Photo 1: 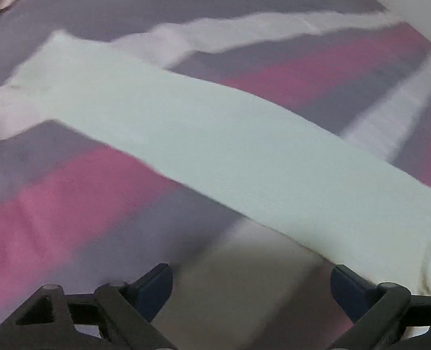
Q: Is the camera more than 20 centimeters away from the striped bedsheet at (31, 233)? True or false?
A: false
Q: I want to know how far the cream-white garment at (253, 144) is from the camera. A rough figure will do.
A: Looks like 22 centimeters.
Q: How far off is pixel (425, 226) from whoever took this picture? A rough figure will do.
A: That's 23 centimeters.
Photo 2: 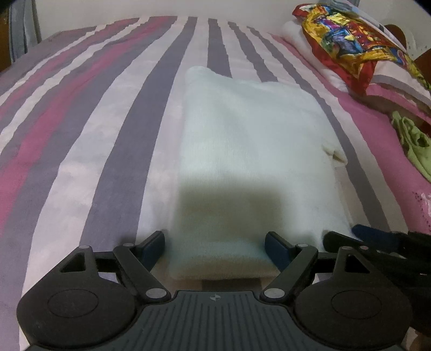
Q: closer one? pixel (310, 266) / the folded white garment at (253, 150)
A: The nearer one is pixel (310, 266).
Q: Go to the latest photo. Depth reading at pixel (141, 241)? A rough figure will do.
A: 14 centimeters or so.
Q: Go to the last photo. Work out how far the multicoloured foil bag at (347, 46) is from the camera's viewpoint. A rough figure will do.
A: Looks like 38 centimeters.
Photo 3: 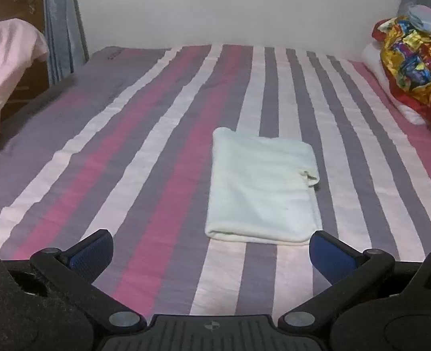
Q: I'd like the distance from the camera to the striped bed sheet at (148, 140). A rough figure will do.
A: It's about 68 centimeters away.
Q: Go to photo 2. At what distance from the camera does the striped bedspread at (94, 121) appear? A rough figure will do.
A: Somewhere near 21 centimeters.
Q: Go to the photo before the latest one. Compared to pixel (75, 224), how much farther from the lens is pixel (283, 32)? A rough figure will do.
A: 60 centimeters behind.
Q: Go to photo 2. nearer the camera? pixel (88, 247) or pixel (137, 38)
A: It's pixel (88, 247).
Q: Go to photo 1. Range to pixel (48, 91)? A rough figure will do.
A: About 19 centimeters from the camera.
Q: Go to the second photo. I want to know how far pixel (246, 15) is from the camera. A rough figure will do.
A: Looks like 77 centimeters.
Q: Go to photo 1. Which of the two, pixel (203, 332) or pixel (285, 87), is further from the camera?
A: Pixel (285, 87) is more distant.
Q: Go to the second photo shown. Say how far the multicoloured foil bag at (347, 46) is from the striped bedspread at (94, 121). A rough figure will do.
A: About 65 centimeters, straight-line.
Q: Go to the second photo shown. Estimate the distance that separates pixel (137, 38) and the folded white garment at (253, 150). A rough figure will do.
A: The distance is about 59 centimeters.
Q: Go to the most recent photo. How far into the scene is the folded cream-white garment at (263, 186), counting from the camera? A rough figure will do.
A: The camera is 51 centimeters from the folded cream-white garment at (263, 186).
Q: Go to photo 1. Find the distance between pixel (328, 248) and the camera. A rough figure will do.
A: I'd estimate 20 centimeters.
